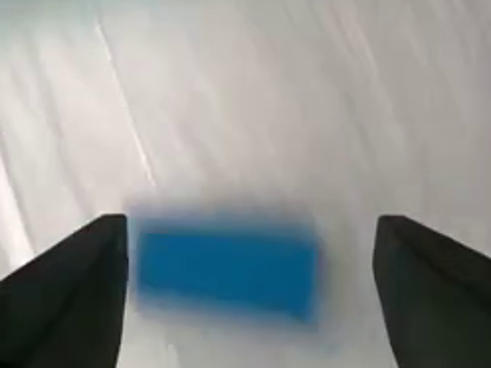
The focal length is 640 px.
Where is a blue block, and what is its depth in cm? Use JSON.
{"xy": [232, 266], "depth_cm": 20.9}
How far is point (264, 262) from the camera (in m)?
0.207
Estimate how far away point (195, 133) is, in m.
0.222
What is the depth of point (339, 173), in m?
0.216
